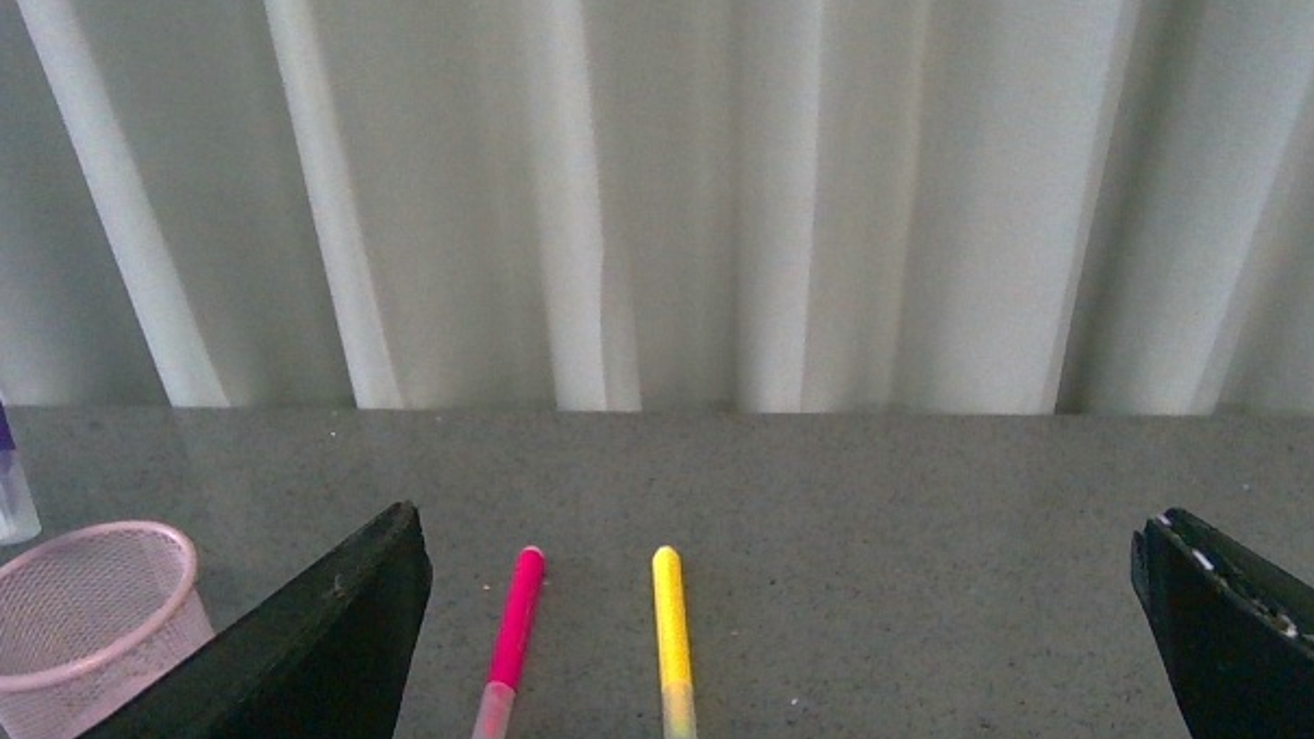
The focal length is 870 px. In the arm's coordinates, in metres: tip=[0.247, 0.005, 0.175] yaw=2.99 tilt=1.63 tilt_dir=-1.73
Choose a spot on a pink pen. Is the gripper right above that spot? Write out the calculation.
Pink pen: pixel (505, 650)
Spot straight below the gripper: below the picture
Error right in the picture ≈ -0.112 m
Error up in the picture ≈ 0.240 m
Picture right, in the arm's axes = (cos(yaw), sin(yaw)) = (cos(2.99), sin(2.99)) = (-0.989, 0.151)
Picture up, in the arm's axes = (-sin(yaw), cos(yaw)) = (-0.151, -0.989)
Move = error right × picture right + error up × picture up = -0.112 × (-0.989, 0.151) + 0.240 × (-0.151, -0.989) = (0.075, -0.254) m
New position = tip + move = (0.247, 0.005) + (0.075, -0.254) = (0.322, -0.249) m
Length of the move = √(0.075² + (-0.254)²) = 0.265 m
Lined up (within 0.02 m)? 0.265 ≥ 0.02, so no
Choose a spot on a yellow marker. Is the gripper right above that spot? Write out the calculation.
Yellow marker: pixel (671, 650)
Spot straight below the gripper: below the picture
Error right in the picture ≈ -0.029 m
Error up in the picture ≈ 0.237 m
Picture right, in the arm's axes = (cos(yaw), sin(yaw)) = (cos(2.99), sin(2.99)) = (-0.989, 0.151)
Picture up, in the arm's axes = (-sin(yaw), cos(yaw)) = (-0.151, -0.989)
Move = error right × picture right + error up × picture up = -0.029 × (-0.989, 0.151) + 0.237 × (-0.151, -0.989) = (-0.007, -0.239) m
New position = tip + move = (0.247, 0.005) + (-0.007, -0.239) = (0.240, -0.234) m
Length of the move = √((-0.007)² + (-0.239)²) = 0.239 m
Lined up (within 0.02 m)? 0.239 ≥ 0.02, so no
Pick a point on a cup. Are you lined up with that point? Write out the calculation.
Cup: pixel (94, 600)
Spot straight below the gripper: below the picture
Error right in the picture ≈ -0.284 m
Error up in the picture ≈ 0.210 m
Picture right, in the arm's axes = (cos(yaw), sin(yaw)) = (cos(2.99), sin(2.99)) = (-0.989, 0.151)
Picture up, in the arm's axes = (-sin(yaw), cos(yaw)) = (-0.151, -0.989)
Move = error right × picture right + error up × picture up = -0.284 × (-0.989, 0.151) + 0.210 × (-0.151, -0.989) = (0.249, -0.251) m
New position = tip + move = (0.247, 0.005) + (0.249, -0.251) = (0.496, -0.246) m
Length of the move = √(0.249² + (-0.251)²) = 0.354 m
Lined up (within 0.02 m)? 0.354 ≥ 0.02, so no
